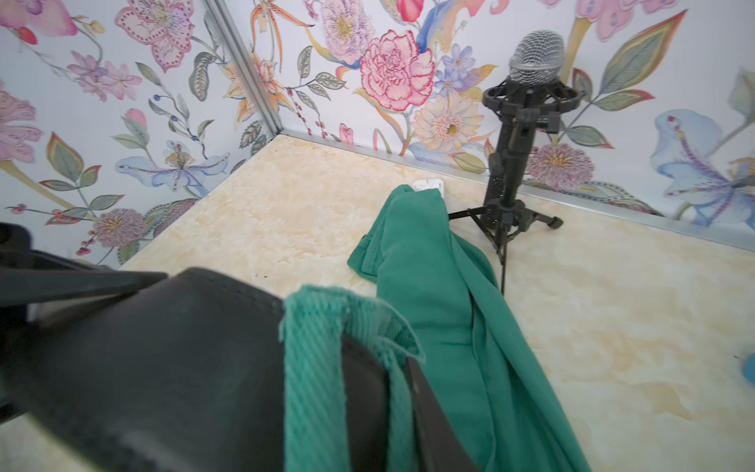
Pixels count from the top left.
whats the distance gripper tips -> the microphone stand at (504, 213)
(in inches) 11.1 in, roughly.
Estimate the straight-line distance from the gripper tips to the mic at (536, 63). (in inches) Looks like 12.3 in.
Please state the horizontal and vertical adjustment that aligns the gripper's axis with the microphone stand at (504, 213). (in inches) The gripper should go 6.3 in to the right and 1.6 in down.
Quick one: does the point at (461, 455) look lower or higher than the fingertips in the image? In the image, the point at (461, 455) appears lower than the fingertips.
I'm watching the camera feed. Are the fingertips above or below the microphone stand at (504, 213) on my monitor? In the frame, the fingertips are below the microphone stand at (504, 213).
